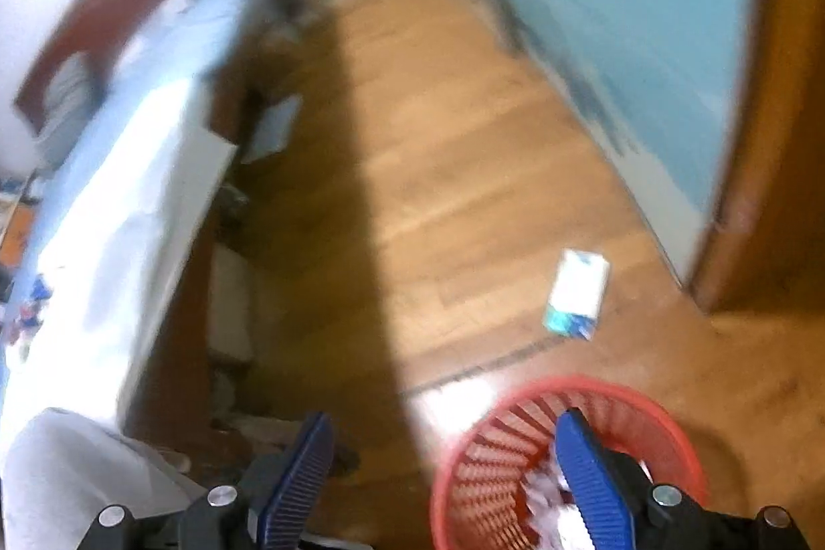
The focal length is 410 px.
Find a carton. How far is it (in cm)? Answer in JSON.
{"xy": [578, 291], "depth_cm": 69.7}
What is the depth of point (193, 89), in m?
0.595
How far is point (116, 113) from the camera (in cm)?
86.0
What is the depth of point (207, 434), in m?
0.462
